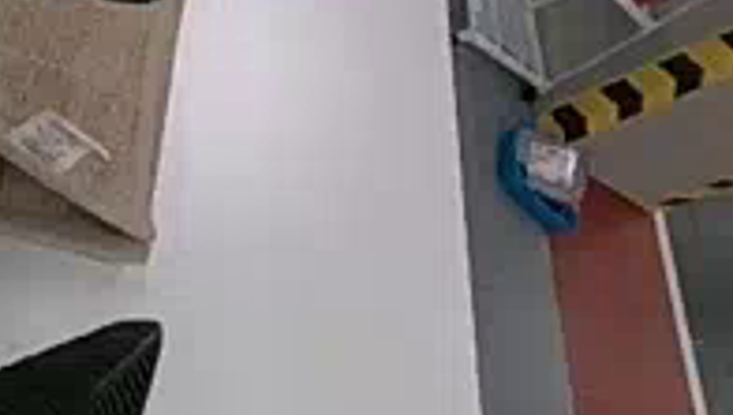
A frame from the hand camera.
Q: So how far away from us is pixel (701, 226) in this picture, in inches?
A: 142.2 in
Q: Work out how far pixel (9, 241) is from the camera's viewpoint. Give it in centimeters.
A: 31.9 cm
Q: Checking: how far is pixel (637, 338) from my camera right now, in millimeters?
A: 2713 mm
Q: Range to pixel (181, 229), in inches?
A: 14.8 in
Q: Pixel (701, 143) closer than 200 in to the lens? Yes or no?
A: yes
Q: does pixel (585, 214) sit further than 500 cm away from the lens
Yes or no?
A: no
